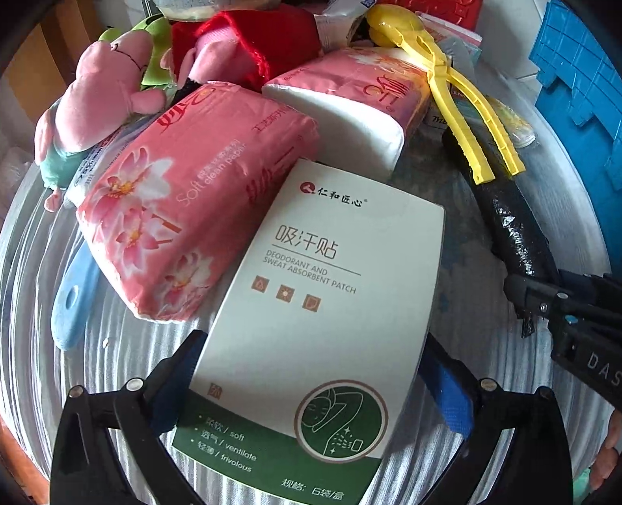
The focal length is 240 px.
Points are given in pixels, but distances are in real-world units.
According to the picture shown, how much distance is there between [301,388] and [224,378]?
28 mm

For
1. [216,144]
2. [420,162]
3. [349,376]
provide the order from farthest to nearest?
[420,162]
[216,144]
[349,376]

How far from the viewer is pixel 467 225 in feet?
0.46

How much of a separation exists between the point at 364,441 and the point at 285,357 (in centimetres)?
4.3

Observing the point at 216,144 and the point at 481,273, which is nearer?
the point at 216,144

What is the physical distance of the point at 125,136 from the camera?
0.465ft

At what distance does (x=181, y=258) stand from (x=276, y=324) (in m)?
0.04

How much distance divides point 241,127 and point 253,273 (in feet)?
0.23

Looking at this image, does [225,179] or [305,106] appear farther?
[305,106]

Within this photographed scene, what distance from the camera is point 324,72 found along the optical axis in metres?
0.12

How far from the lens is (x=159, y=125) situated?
0.326ft

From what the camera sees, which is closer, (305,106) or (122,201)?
(122,201)

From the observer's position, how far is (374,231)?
0.10 m

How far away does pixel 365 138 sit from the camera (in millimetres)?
121

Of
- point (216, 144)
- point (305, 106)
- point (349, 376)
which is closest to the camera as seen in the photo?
point (349, 376)

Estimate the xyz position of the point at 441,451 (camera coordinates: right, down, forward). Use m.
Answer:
(0.073, 0.109, 0.084)

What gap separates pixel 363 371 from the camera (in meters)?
0.07

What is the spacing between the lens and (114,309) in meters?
0.11

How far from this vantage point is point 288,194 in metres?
0.10

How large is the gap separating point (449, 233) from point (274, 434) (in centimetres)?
14.5

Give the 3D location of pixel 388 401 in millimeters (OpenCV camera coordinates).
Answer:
(27, 51, 70)

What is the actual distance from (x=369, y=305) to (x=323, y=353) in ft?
0.08

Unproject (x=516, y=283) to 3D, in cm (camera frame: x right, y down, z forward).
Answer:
(12.1, 1.6, 10.3)
